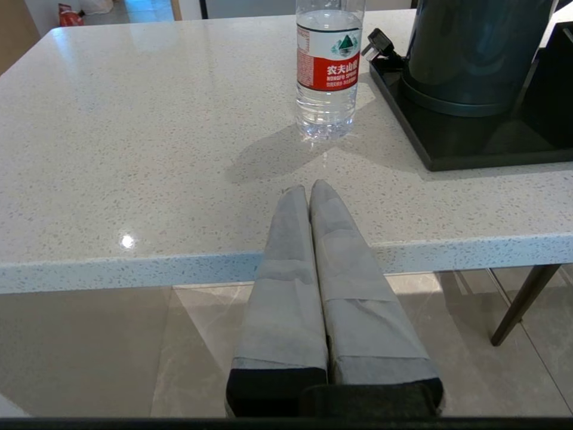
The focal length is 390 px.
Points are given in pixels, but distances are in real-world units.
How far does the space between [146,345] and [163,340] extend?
0.527 ft

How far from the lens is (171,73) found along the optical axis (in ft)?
1.918

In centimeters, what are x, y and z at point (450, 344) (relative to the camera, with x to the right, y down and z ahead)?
(50.3, 39.7, 120.1)

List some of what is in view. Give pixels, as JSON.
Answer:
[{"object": "water bottle", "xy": [328, 65]}]

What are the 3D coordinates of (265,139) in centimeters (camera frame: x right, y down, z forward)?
(-2.4, -8.6, 44.5)

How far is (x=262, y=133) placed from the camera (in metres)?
0.453

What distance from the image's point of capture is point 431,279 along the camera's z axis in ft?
4.508

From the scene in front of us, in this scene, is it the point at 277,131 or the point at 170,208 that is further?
the point at 277,131

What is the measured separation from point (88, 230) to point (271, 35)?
1.640ft

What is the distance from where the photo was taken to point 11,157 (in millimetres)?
430

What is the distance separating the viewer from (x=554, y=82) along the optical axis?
0.440 m

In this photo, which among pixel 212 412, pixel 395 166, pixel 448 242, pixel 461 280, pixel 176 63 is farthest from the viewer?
pixel 461 280

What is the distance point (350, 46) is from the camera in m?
0.370

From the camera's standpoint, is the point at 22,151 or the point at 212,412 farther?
the point at 212,412

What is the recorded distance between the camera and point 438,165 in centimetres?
38.7

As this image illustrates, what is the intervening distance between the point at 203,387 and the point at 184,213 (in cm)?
92.4

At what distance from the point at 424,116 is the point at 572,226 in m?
0.197

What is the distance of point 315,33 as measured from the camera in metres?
0.361
